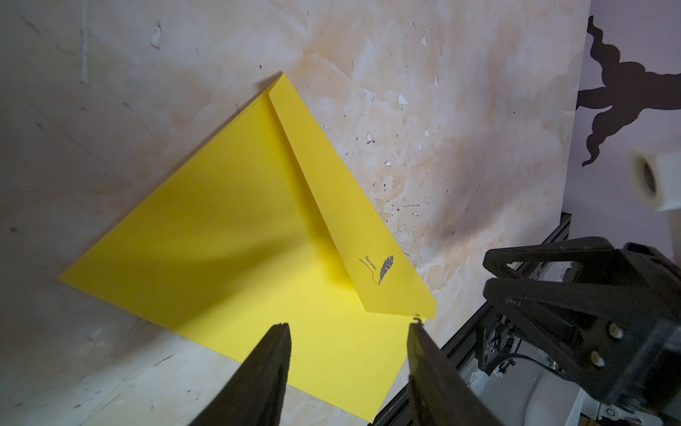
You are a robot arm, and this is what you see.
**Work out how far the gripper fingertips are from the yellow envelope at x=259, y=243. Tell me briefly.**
About 57 millimetres.

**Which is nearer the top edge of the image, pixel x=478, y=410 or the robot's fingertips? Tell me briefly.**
The robot's fingertips are closer to the top edge than pixel x=478, y=410.

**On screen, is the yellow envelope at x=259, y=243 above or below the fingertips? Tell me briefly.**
In the photo, the yellow envelope at x=259, y=243 is above the fingertips.

